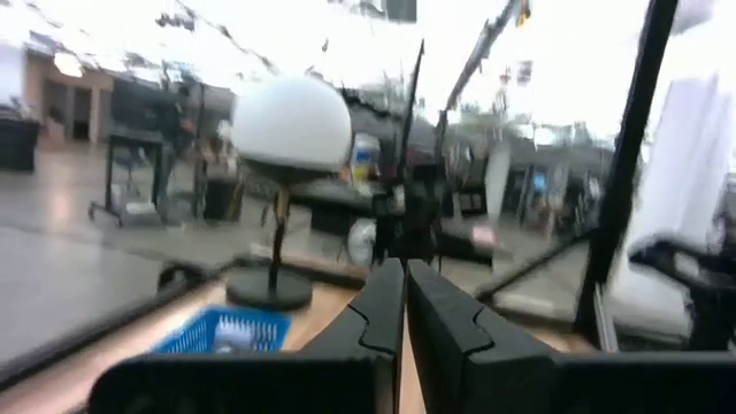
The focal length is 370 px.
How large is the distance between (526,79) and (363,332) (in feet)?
10.963

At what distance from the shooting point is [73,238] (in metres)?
2.456

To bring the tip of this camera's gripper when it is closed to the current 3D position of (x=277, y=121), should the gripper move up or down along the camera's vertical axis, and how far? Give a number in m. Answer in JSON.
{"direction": "up", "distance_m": 0.163}

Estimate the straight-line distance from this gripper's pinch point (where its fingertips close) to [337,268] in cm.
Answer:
57.6

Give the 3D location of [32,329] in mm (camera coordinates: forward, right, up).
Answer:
(1579, -1450, -510)

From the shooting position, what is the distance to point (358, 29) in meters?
2.998

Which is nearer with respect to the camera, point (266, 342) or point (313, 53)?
point (266, 342)

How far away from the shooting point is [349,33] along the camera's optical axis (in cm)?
302.5

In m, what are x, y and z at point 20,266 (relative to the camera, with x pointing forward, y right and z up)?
(2.037, -1.942, -0.308)

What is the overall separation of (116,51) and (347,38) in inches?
86.08

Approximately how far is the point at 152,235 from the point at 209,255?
56.2cm

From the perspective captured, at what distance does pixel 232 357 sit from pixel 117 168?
414.2cm

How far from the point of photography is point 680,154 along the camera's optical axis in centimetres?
270.6

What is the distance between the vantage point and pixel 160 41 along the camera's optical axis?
3337 mm

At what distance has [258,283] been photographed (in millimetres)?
576

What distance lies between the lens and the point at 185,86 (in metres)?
3.418

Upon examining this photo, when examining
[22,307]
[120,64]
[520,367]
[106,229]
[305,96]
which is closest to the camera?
[520,367]

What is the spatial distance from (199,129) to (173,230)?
1.124 meters

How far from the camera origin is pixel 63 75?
350.0 cm

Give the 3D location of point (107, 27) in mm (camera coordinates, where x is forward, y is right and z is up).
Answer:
(3349, -2400, 1670)

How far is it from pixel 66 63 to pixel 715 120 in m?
5.428

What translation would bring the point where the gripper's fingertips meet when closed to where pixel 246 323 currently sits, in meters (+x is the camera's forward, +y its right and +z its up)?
(0.340, -0.161, -0.118)

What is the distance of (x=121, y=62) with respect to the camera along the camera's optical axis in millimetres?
3419

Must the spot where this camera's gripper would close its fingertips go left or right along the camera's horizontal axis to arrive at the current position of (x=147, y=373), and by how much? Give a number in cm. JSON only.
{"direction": "left", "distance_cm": 3.1}

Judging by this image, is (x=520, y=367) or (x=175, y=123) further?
(x=175, y=123)

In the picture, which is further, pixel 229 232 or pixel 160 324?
pixel 229 232

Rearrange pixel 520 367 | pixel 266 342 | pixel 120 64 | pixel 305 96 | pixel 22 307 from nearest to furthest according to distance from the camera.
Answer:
pixel 520 367
pixel 266 342
pixel 305 96
pixel 22 307
pixel 120 64
